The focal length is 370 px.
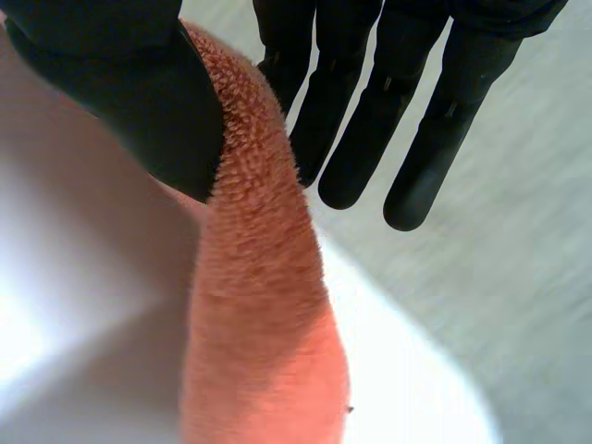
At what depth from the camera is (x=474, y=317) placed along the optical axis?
566mm

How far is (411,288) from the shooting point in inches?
23.24

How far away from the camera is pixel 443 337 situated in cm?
58.4

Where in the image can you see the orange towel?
[258,304]

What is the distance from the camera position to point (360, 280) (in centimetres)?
61.5

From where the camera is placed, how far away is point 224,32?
2.068ft

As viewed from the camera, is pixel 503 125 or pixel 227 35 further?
pixel 227 35

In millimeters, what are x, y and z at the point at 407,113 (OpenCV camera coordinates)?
(176, -162, 558)

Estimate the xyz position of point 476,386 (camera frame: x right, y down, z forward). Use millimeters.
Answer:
(295, 268, 578)

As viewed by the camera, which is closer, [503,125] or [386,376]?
[386,376]

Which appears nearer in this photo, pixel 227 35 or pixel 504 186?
pixel 504 186

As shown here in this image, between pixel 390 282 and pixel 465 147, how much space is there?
239mm

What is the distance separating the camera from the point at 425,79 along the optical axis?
542 millimetres

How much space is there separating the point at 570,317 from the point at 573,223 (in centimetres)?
13.9

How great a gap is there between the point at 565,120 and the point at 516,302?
10.61 inches

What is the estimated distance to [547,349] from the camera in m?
0.540

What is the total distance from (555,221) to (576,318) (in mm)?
146

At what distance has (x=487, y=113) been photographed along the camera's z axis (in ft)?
1.721
